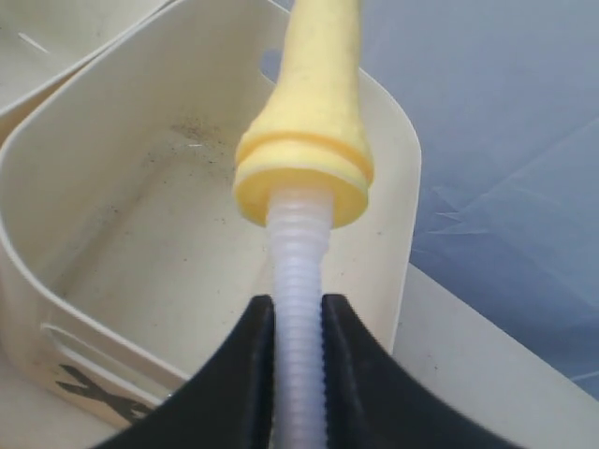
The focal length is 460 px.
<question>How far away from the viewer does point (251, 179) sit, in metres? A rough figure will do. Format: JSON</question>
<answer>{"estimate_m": 0.11}</answer>
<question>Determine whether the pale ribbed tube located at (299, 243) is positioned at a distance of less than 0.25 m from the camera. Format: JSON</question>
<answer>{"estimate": true}</answer>
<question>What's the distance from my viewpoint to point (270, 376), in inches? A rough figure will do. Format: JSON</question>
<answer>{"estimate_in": 4}</answer>
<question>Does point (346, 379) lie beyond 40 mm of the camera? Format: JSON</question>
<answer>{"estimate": true}</answer>
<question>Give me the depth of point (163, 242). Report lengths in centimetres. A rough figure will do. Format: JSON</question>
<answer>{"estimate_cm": 34}</answer>
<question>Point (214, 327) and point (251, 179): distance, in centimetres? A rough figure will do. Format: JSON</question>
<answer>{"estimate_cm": 23}</answer>
